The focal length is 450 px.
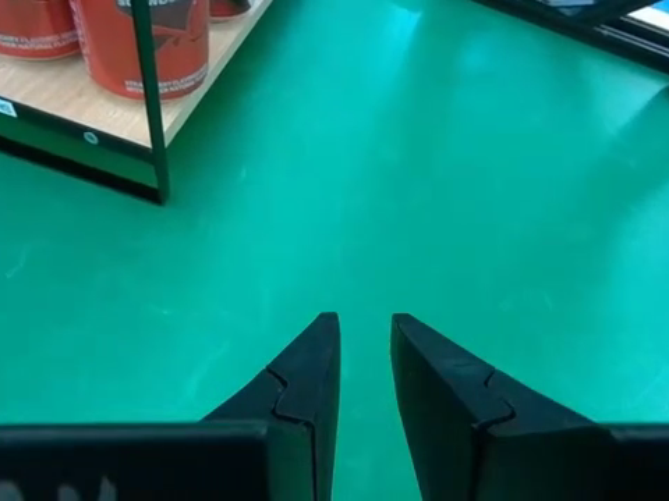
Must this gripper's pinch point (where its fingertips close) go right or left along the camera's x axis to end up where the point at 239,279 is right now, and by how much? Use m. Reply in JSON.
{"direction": "left", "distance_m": 0.062}

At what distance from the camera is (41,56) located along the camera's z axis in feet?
0.770

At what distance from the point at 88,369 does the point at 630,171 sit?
456 millimetres

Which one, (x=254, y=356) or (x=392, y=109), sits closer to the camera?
(x=254, y=356)

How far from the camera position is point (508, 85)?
1.469 ft

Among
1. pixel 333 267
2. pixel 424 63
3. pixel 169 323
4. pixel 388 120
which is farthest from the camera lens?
pixel 424 63

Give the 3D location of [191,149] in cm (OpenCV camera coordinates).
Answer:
(-9.6, -6.8, 30.0)

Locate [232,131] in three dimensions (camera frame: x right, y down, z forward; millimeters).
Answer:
(-73, -85, 320)

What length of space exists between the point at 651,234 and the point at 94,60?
41.6 cm

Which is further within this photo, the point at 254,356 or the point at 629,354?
the point at 629,354

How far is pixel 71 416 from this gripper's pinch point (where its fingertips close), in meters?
0.159

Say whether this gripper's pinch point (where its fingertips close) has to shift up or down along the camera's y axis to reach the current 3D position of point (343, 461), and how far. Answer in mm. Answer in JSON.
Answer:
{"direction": "down", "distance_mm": 81}

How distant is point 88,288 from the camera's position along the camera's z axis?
0.751 feet

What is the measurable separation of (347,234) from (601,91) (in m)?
0.376

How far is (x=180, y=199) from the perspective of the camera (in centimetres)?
27.5

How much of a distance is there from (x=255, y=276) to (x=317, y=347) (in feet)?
0.588

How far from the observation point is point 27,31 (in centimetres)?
22.3

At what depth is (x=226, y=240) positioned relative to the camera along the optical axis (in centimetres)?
26.7

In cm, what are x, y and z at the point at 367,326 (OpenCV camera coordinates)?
(1.8, 4.3, 25.8)

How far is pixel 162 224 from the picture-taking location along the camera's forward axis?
0.860ft

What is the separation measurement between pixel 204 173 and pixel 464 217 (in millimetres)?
184

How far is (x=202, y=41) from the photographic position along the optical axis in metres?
0.232

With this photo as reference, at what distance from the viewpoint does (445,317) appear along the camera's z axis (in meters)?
0.275

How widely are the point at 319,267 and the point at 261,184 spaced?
0.237 feet

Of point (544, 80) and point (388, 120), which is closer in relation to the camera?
point (388, 120)

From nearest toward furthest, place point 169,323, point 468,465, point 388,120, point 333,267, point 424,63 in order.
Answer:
point 468,465
point 169,323
point 333,267
point 388,120
point 424,63

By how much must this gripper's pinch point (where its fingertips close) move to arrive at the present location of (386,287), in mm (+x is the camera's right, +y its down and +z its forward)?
(24, 3, 167)
